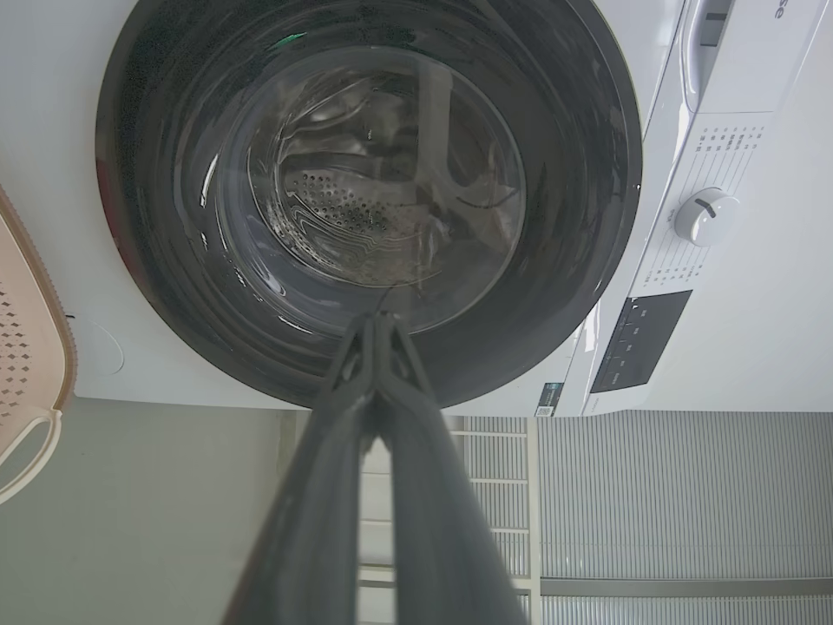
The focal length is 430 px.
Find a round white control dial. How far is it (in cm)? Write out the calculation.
Pixel: (708, 213)
Edge pixels: (692, 242), (721, 190)
Size in the image = sqrt((721 - 692)^2 + (242 - 190)^2) = 60 px
Actual size ≈ 5.5 cm
Distance from the camera = focal length * actual size / size in the image = 430 * 5.5 / 60 = 39.4 cm
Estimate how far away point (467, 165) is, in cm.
43.3
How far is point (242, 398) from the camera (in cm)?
60.6
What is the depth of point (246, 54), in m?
0.35
